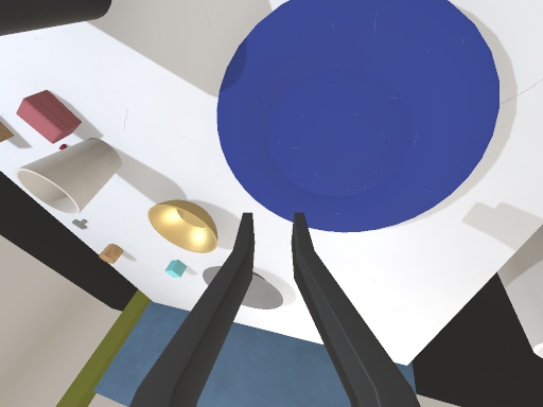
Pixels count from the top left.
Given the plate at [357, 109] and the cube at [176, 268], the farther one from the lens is the cube.
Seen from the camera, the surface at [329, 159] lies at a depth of 21.2 cm.
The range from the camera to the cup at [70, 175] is 24.0 cm.
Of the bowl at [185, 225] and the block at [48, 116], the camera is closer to the block.
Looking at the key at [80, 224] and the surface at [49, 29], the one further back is the key at [80, 224].
